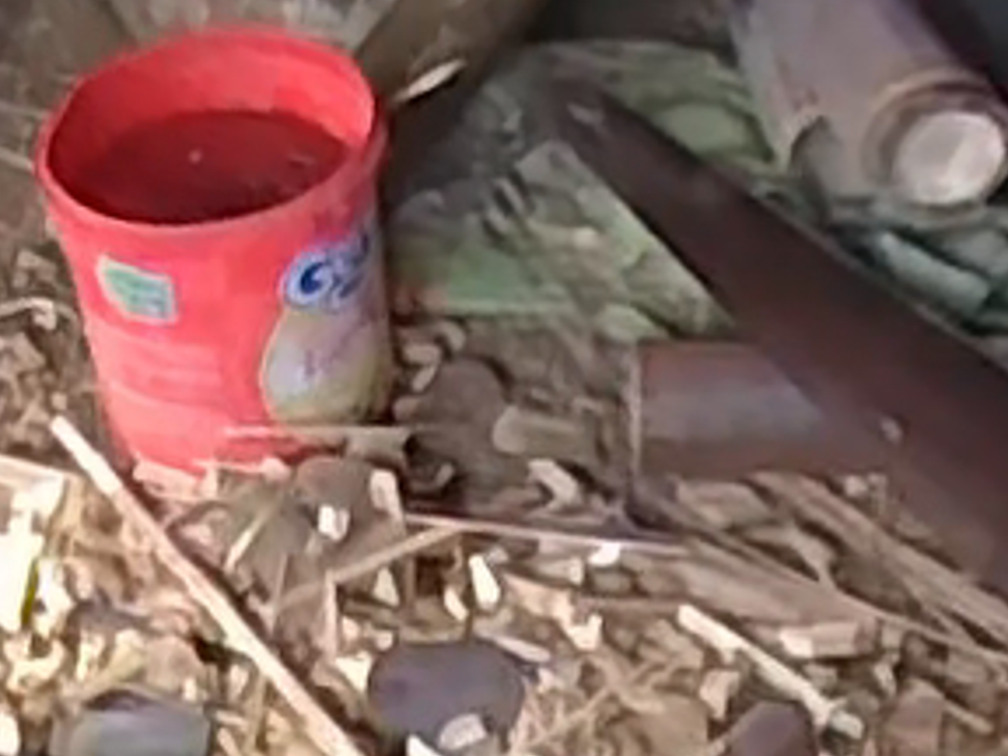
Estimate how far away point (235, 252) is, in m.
0.892
